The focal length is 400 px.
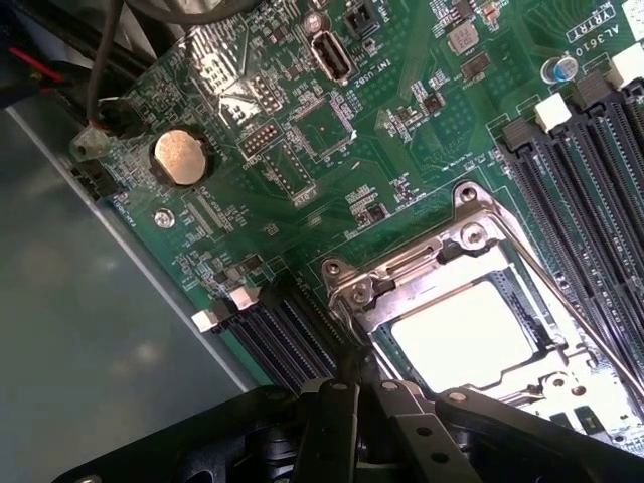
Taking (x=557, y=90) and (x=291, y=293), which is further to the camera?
(x=291, y=293)

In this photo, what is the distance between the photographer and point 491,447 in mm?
91

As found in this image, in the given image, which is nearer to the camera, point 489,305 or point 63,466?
point 489,305

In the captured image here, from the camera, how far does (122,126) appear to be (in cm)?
13.2

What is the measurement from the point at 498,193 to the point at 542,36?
4.8cm

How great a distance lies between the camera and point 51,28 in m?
0.14

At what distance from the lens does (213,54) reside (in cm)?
13.1

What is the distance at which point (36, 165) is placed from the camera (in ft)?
0.48

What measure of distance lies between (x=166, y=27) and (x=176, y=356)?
0.13 m

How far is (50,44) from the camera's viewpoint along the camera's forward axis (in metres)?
0.15

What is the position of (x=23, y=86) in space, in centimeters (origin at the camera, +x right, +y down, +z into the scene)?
(-9.0, -4.9, 11.9)

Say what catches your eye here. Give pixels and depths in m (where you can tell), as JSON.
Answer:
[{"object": "cover", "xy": [443, 266], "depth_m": 0.139}, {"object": "thin lever", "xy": [572, 311]}, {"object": "green board", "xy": [332, 151], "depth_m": 0.137}, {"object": "cpu", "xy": [458, 333], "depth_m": 0.147}]

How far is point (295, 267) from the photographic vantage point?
0.16m

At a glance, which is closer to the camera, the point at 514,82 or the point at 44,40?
the point at 514,82

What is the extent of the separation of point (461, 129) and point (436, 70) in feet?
0.07

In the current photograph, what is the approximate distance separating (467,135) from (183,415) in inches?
6.75

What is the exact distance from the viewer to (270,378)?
0.17 metres

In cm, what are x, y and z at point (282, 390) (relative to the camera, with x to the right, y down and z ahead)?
(-1.1, 3.9, 10.7)
